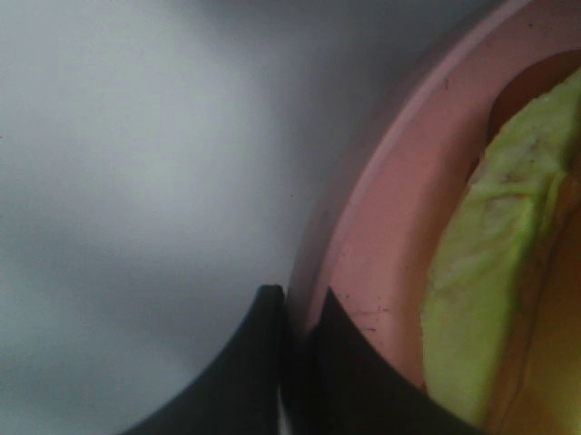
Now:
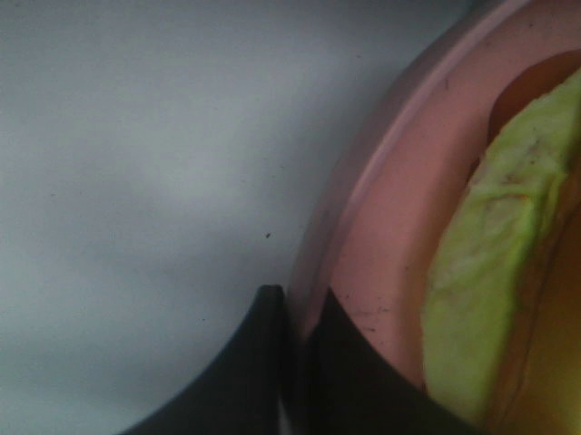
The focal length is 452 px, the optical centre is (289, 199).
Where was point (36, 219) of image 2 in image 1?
[288, 207]
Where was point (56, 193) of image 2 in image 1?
[307, 190]
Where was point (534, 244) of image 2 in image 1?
moved
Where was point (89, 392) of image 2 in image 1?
hidden
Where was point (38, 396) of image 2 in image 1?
hidden
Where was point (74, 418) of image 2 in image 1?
hidden
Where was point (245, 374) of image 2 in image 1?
on the gripper
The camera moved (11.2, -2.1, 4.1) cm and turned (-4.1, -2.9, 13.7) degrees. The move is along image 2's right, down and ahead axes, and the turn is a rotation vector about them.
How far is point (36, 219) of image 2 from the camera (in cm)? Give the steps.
In image 1: (288, 207)
Lens distortion: small
With the camera's turn undone = (288, 207) rotated by (4.1, 2.9, -13.7) degrees = (309, 172)
Shift in x = 309 − 36 = 273 px
Pixels from centre = 309 − 289 = 20 px
Depth = (focal length × move right − pixels from centre × move ahead) ÷ shift = (452 × 11.2 − 20 × 4.1) ÷ 273 = (5062.4 − 82) ÷ 273 = 4980.4 ÷ 273 = 18.2 cm
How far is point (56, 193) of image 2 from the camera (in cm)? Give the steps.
In image 1: (307, 190)
Lens distortion: small
With the camera's turn undone = (307, 190) rotated by (4.1, 2.9, -13.7) degrees = (323, 151)
Shift in x = 323 − 56 = 267 px
Pixels from centre = 323 − 289 = 34 px
Depth = (focal length × move right − pixels from centre × move ahead) ÷ shift = (452 × 11.2 − 34 × 4.1) ÷ 267 = (5062.4 − 139.4) ÷ 267 = 4923 ÷ 267 = 18.4 cm
